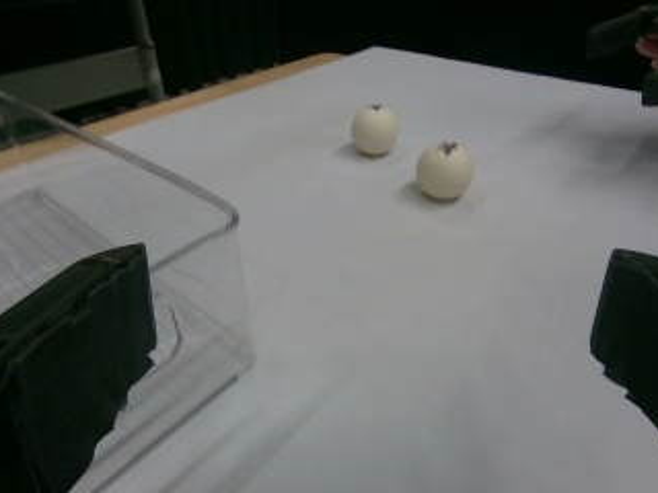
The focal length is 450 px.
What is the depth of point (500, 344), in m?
0.214
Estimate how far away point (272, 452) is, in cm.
17.0
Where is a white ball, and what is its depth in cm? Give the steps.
Position in the image: (375, 124)
Edges: (375, 105), (375, 155)
Apparent size = 155 − 105 = 50 px
Real size ≈ 4.0 cm
Depth = focal length × real size ÷ apparent size = 450 × 4.0 ÷ 50 = 36.0 cm
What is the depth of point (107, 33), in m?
1.632
